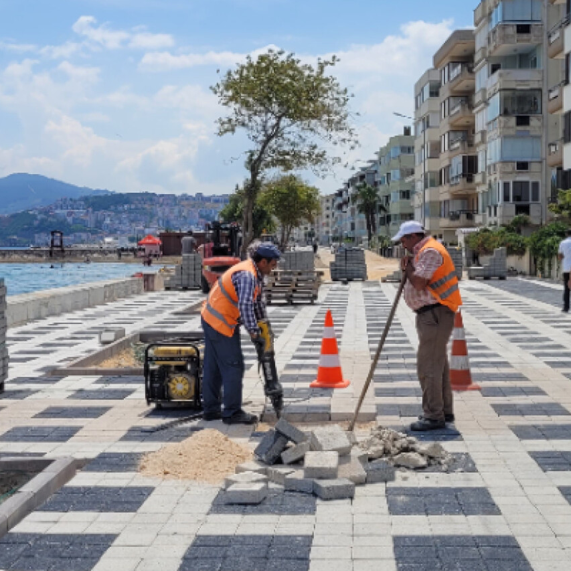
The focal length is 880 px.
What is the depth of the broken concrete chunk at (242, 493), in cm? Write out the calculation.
Edges: (223, 493), (267, 493)
True span ≈ 27.2 cm
Apparent span = 267 - 223 = 44 px
Distance = focal length * true span / apparent span = 880 * 27.2 / 44 = 544.0 cm
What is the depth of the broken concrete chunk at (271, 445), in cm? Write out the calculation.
Edges: (278, 432), (261, 463)
True span ≈ 25.2 cm
Apparent span = sqrt((278 - 261)^2 + (463 - 432)^2) = 35 px
Distance = focal length * true span / apparent span = 880 * 25.2 / 35 = 633.6 cm
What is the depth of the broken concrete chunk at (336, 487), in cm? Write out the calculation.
Edges: (313, 490), (355, 487)
True span ≈ 26.6 cm
Apparent span = sqrt((355 - 313)^2 + (490 - 487)^2) = 42 px
Distance = focal length * true span / apparent span = 880 * 26.6 / 42 = 557.3 cm
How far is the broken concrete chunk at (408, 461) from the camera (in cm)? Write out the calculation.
Edges: (392, 461), (428, 461)
True span ≈ 25.0 cm
Apparent span = 428 - 392 = 36 px
Distance = focal length * true span / apparent span = 880 * 25.0 / 36 = 611.1 cm
